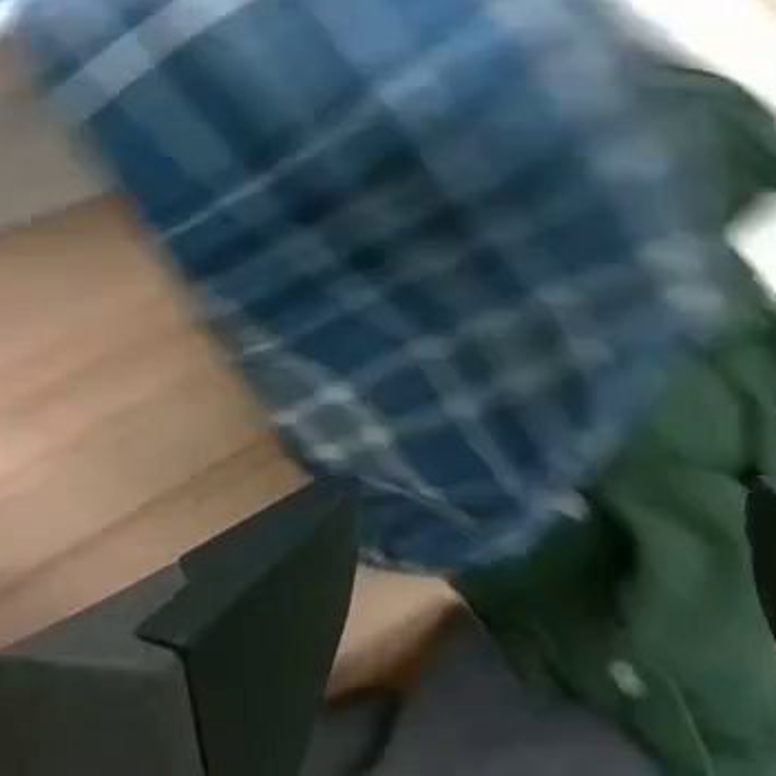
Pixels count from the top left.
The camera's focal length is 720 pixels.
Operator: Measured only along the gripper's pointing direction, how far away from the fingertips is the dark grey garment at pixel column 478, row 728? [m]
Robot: 0.146 m.
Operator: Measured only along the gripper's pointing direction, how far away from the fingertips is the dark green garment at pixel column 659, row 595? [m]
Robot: 0.137 m.
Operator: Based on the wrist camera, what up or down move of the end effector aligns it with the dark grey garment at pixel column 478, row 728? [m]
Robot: 0.193 m down.
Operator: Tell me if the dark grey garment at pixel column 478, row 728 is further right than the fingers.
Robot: Nope.
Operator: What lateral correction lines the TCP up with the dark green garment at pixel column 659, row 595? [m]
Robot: 0.053 m to the right.
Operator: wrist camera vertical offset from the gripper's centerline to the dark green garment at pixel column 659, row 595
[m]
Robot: 0.117 m down.
